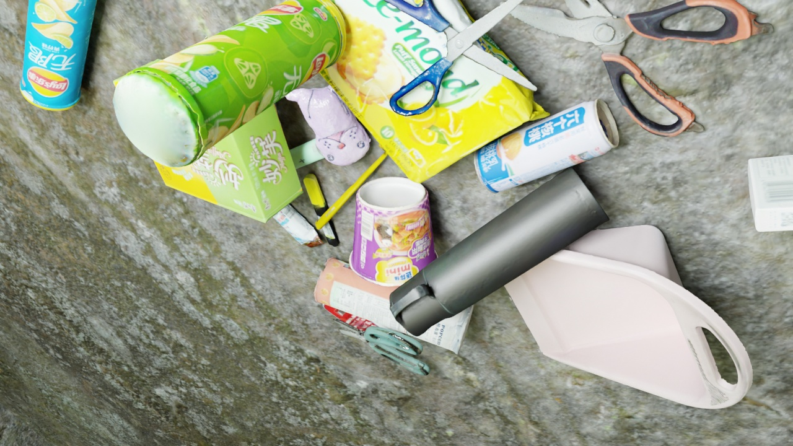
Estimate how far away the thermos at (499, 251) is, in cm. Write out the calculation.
Edges: (399, 323), (590, 192)
True size parallel to the image plane ≈ 24.5 cm
Size in the image = √((590 - 399)² + (323 - 192)²) = 232 px
Focal length ≈ 570 px
Depth = focal length · true size / size in the image = 570 · 24.5 / 232 = 60.2 cm
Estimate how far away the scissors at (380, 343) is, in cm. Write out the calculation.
Edges: (339, 322), (429, 367)
True size parallel to the image plane ≈ 15.1 cm
Size in the image = √((429 - 339)² + (367 - 322)²) = 101 px
Depth = focal length · true size / size in the image = 570 · 15.1 / 101 = 85.2 cm
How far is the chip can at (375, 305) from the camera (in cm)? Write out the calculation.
Edges: (318, 278), (466, 330)
True size parallel to the image plane ≈ 21.9 cm
Size in the image = √((466 - 318)² + (330 - 278)²) = 157 px
Depth = focal length · true size / size in the image = 570 · 21.9 / 157 = 79.5 cm
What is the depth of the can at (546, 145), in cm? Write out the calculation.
Edges: (477, 174), (615, 119)
True size parallel to the image plane ≈ 14.9 cm
Size in the image = √((615 - 477)² + (174 - 119)²) = 149 px
Depth = focal length · true size / size in the image = 570 · 14.9 / 149 = 57.0 cm
